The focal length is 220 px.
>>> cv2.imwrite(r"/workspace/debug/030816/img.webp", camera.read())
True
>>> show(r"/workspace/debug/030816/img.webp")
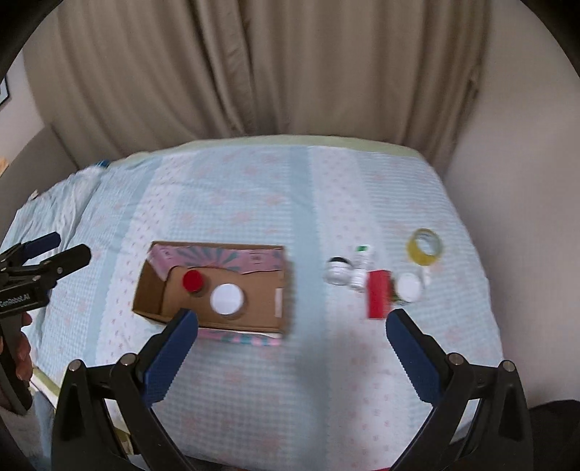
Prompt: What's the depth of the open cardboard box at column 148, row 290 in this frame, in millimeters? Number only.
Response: 417

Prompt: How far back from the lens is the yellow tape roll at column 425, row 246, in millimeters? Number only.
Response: 522

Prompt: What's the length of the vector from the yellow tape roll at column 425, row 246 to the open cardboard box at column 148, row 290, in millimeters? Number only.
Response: 697

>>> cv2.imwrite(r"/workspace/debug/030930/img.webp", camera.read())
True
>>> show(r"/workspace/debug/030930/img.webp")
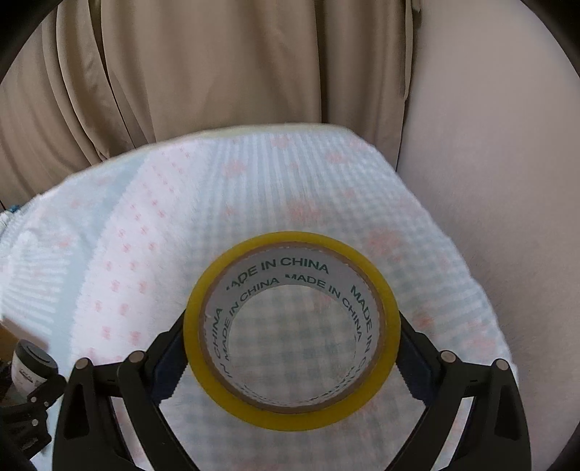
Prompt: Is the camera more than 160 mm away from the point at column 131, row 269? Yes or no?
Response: yes

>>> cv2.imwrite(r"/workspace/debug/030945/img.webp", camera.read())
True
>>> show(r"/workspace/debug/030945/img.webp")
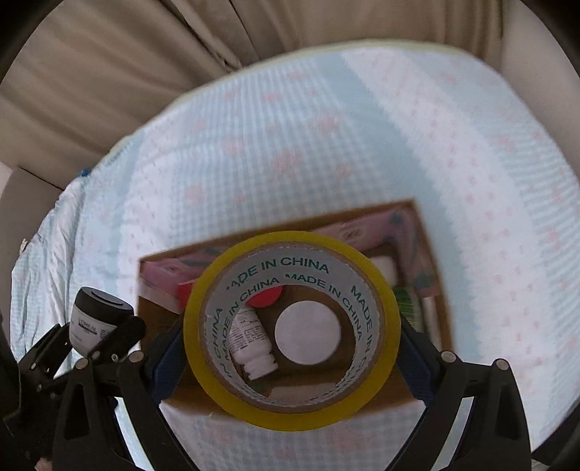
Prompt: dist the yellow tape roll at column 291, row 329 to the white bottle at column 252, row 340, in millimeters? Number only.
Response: 48

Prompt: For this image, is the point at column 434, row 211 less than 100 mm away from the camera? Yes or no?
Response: no

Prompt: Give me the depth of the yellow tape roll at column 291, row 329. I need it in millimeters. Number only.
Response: 217

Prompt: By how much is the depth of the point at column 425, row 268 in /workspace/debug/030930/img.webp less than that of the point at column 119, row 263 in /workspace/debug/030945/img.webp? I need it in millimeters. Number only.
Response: 161

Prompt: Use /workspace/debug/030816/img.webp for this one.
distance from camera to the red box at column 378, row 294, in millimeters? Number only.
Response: 427

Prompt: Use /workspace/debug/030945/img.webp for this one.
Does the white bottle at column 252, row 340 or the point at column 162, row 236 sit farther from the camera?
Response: point at column 162, row 236

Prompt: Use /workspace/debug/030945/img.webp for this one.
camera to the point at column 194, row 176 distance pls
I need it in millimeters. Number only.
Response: 368

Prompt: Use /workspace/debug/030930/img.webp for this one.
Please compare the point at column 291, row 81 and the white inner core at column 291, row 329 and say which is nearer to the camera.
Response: white inner core at column 291, row 329

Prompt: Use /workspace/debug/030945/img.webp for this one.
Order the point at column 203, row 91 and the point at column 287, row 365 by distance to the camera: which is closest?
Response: point at column 287, row 365

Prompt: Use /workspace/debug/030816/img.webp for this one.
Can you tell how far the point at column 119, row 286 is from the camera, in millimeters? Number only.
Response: 473

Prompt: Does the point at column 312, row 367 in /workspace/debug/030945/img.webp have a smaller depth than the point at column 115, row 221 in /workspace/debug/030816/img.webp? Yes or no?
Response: yes

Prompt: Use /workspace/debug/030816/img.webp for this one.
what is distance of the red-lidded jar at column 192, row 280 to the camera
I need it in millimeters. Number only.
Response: 452

